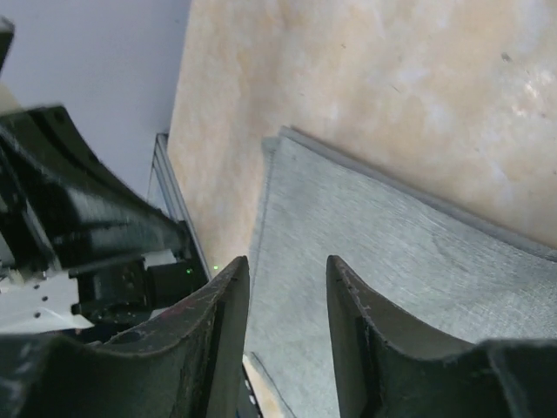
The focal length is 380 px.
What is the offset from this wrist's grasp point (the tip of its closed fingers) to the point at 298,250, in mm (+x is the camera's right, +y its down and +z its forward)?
(14, 14, 171)

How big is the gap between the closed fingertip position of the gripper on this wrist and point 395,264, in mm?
104

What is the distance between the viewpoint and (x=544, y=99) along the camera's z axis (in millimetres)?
151

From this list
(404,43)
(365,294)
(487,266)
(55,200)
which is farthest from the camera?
(55,200)

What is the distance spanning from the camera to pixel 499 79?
0.546 ft

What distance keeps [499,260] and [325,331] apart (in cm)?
15.6

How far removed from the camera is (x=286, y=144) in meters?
0.32

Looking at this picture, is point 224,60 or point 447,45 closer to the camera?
point 447,45

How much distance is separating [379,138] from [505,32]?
0.09 meters

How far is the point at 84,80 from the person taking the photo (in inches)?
23.62

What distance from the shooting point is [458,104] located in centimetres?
18.5

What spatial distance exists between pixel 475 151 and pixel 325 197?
121 mm

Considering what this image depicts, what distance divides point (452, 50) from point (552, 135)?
0.221 ft

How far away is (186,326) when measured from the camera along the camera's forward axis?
0.264 feet

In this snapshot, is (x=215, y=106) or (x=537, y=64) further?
(x=215, y=106)

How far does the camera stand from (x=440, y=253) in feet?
0.65

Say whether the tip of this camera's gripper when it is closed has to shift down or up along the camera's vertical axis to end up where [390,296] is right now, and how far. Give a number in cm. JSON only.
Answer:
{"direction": "down", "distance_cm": 3.3}

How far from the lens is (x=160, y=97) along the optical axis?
667 millimetres

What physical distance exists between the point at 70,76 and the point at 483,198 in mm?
618

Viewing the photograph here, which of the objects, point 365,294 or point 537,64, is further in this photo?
point 537,64

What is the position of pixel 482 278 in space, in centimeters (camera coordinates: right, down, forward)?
(10.0, 3.4, 17.8)

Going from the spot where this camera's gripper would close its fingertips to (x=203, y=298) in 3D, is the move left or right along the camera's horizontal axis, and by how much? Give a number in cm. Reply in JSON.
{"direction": "left", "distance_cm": 2.4}

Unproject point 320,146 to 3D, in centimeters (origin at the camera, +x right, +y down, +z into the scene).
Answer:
(3.2, -4.7, 28.2)

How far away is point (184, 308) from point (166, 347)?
0.100ft

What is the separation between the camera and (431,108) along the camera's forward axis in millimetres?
199

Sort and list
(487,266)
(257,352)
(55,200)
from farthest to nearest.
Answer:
1. (257,352)
2. (55,200)
3. (487,266)

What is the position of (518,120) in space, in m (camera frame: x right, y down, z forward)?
(0.106, -0.039, 0.160)
